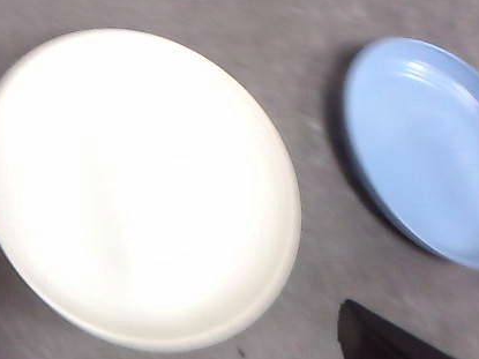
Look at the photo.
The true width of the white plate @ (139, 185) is 8 inches.
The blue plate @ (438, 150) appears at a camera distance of 18 inches.
